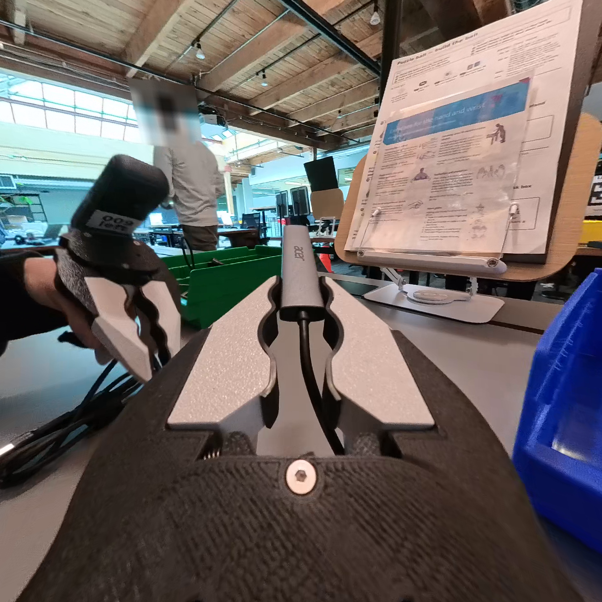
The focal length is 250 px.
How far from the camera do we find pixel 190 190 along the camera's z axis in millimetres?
1817

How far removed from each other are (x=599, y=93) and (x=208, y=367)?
7.88 metres

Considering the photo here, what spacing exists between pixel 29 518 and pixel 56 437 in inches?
2.08

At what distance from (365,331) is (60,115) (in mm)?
7365

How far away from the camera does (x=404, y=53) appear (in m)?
4.22

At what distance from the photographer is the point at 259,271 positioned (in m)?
0.46

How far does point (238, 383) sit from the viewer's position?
72 millimetres

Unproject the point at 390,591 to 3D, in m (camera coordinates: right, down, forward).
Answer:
(0.013, 0.043, 0.037)

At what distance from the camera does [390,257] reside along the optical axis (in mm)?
414

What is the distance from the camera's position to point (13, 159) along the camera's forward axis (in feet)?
15.42

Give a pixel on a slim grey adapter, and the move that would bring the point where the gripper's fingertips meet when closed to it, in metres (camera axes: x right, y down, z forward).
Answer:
[298,260], offset (-0.002, -0.010, -0.002)

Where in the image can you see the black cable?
[312,374]

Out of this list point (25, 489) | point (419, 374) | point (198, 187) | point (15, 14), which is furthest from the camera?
point (15, 14)

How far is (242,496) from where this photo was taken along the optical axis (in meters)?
0.05

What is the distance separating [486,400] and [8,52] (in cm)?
594.4

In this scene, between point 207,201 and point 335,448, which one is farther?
point 207,201

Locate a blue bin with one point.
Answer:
[560, 374]

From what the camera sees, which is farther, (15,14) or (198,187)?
(15,14)

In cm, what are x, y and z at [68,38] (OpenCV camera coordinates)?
(-330.8, -373.2, 359.3)

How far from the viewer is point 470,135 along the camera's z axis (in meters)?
0.40
